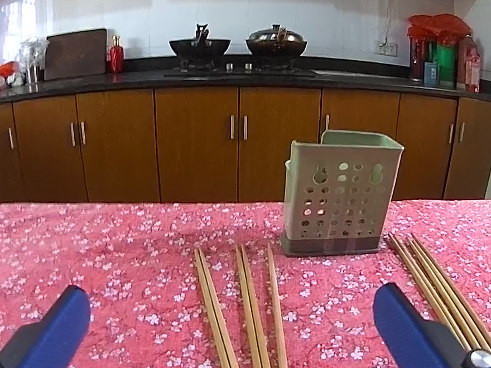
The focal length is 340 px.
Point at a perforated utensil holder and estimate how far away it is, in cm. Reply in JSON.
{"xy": [339, 183], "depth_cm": 37.4}
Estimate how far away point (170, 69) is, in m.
1.806
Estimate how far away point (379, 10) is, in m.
1.835
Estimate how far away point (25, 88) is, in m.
1.590
